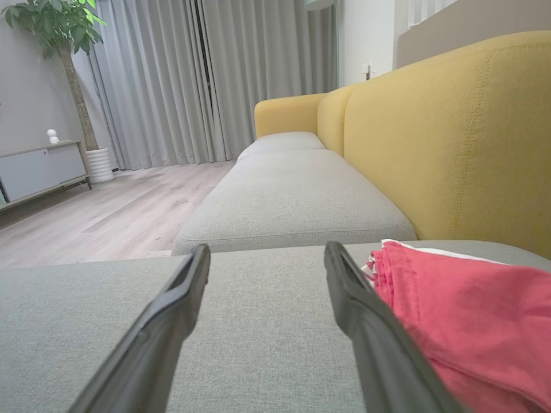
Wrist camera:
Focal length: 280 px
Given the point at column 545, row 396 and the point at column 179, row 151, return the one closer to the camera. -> The point at column 545, row 396
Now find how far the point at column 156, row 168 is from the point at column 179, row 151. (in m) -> 0.38 m
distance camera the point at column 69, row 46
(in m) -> 2.74 m
